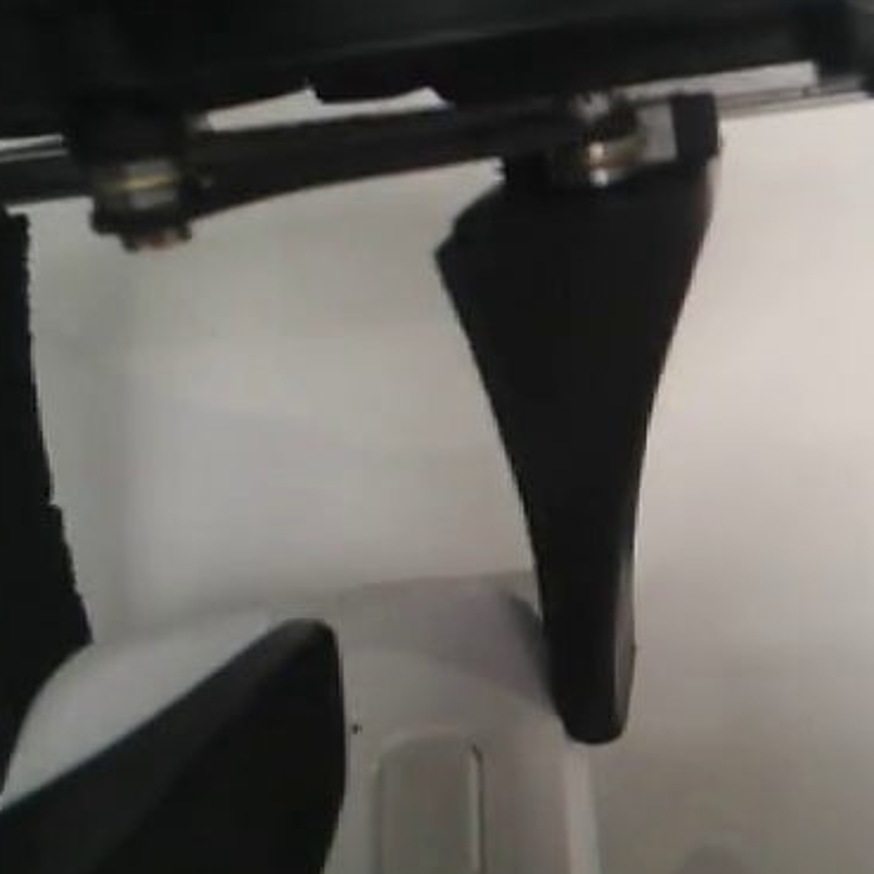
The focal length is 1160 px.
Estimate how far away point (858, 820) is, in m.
0.159
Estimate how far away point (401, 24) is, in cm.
10.1
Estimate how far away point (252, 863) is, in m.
0.096
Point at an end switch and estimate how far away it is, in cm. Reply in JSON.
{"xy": [432, 820], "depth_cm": 13.7}
